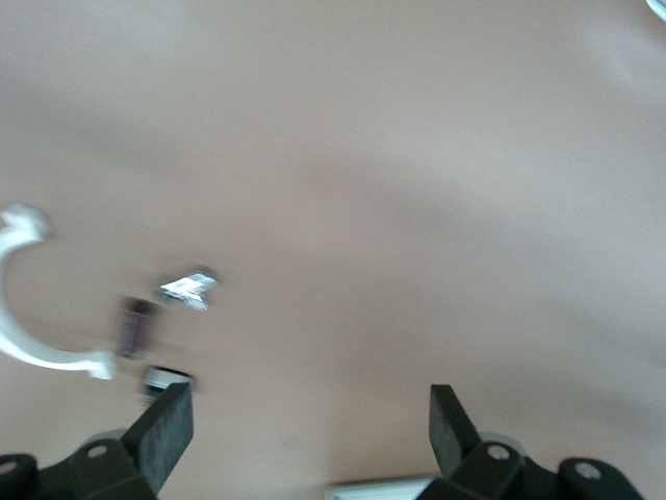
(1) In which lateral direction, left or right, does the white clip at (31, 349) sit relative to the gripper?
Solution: left
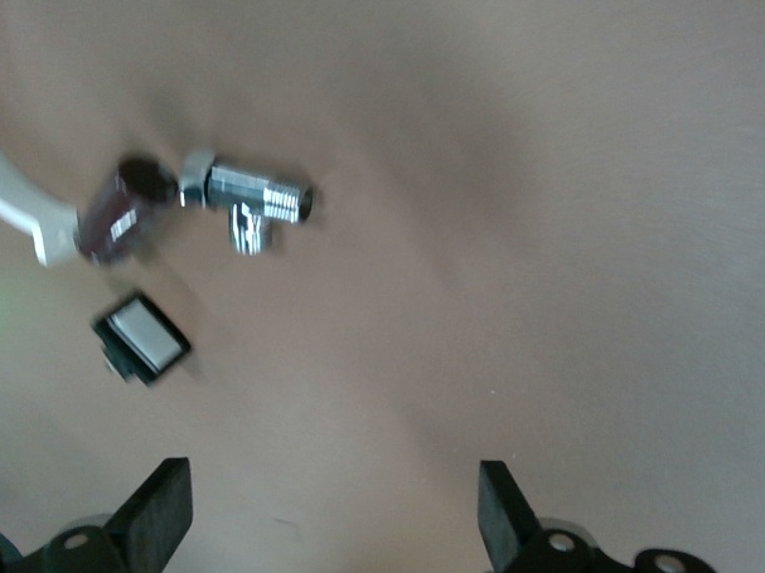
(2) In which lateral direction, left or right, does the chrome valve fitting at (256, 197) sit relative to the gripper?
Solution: left
